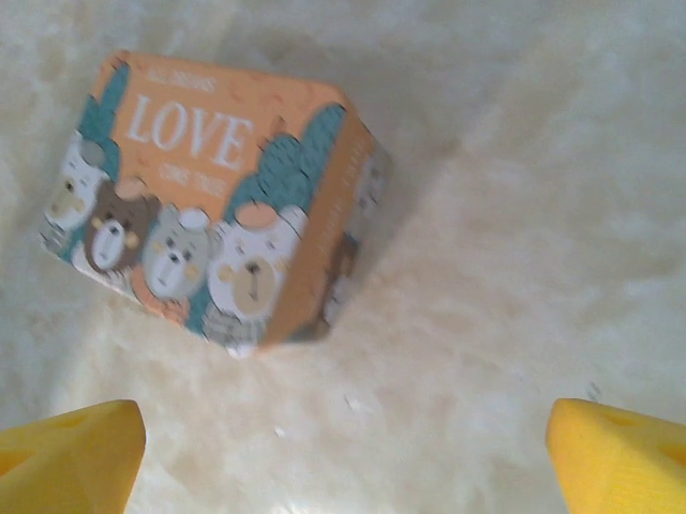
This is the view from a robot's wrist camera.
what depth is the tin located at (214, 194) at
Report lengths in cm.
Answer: 20.3cm
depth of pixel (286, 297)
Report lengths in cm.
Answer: 19.0cm
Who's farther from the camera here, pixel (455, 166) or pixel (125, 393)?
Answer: pixel (125, 393)
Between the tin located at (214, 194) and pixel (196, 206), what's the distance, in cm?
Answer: 1.2cm
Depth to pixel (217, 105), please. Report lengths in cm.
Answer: 21.0cm
